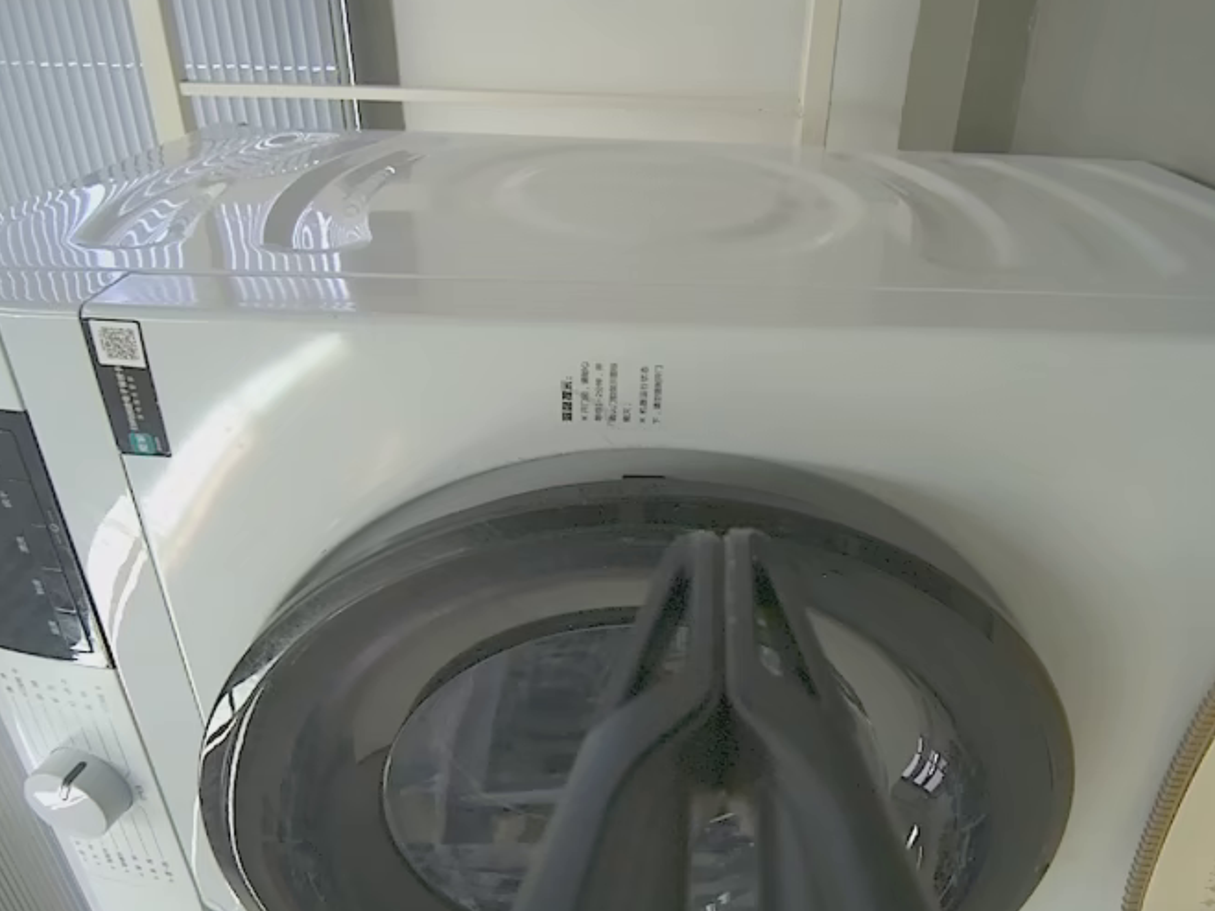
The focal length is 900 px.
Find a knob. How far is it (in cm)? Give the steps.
Pixel: (76, 790)
Endpoints: (44, 759), (109, 824)
Size in the image = sqrt((109 - 44)^2 + (824 - 759)^2) = 92 px
Real size ≈ 4.7 cm
Distance from the camera = focal length * real size / size in the image = 900 * 4.7 / 92 = 46.0 cm
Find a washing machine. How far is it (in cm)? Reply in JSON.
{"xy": [321, 393], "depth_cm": 38.6}
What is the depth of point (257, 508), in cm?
40.6
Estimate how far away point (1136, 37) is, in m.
0.827
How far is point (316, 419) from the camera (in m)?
0.390
